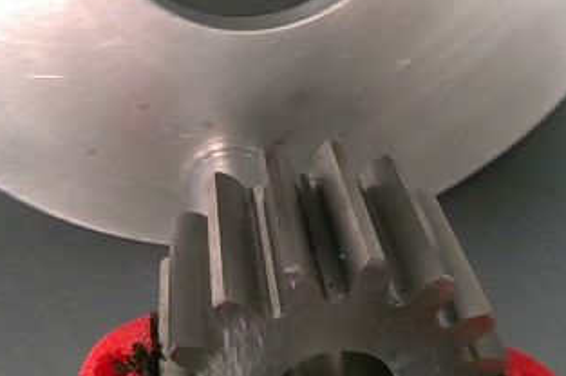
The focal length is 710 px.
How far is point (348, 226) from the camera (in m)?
0.078
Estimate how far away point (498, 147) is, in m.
0.125
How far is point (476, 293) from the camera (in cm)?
7.8
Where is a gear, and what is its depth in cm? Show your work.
Position in the image: (328, 326)
Opposite edges: (162, 362), (469, 269)
Span in the image = √((469 - 162)² + (362 - 269)²) = 321 px
True span ≈ 3.6 cm
Distance = focal length · true span / span in the image = 710 · 3.6 / 321 = 8.0 cm
